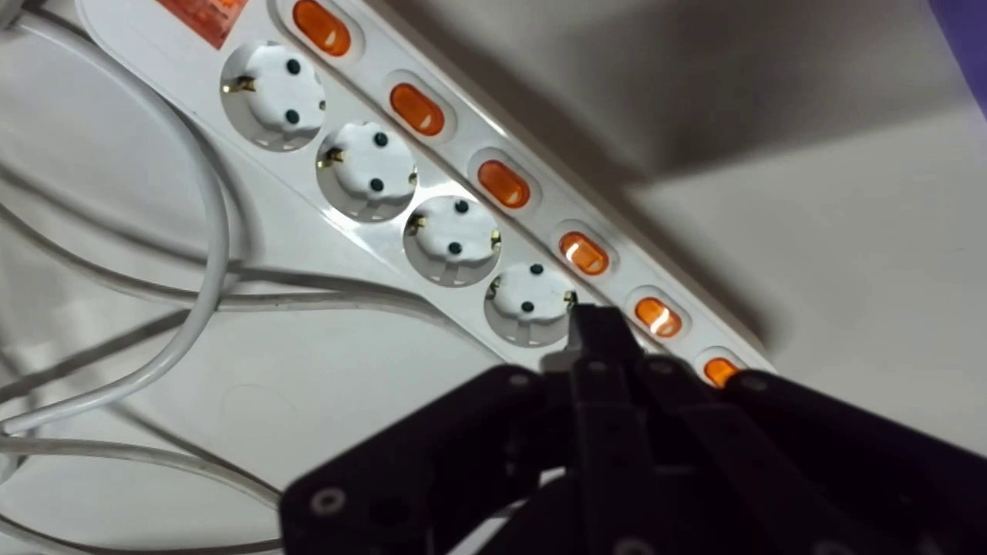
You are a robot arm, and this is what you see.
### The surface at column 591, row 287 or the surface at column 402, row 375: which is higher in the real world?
The surface at column 591, row 287.

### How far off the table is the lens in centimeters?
24.4 centimetres.

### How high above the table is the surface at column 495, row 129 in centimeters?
3.4 centimetres.

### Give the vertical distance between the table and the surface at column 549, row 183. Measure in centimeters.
3.4 centimetres.

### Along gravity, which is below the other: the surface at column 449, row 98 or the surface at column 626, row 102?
The surface at column 626, row 102.

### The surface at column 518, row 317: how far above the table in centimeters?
2.4 centimetres.

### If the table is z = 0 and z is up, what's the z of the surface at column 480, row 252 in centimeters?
2.3 centimetres.

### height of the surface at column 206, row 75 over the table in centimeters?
3.8 centimetres.

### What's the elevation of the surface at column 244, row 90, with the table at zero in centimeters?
2.8 centimetres.

